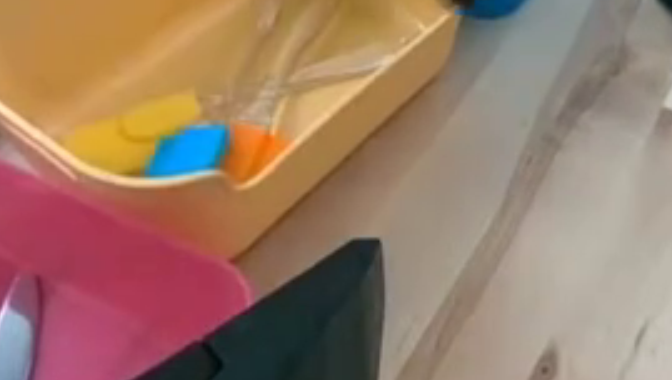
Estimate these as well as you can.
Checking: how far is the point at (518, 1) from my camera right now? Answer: about 41.7 cm
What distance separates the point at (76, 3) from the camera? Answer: about 37.2 cm
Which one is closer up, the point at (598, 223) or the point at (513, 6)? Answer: the point at (598, 223)
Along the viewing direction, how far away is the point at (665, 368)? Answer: about 30.0 cm
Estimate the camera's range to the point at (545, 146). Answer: about 36.8 cm
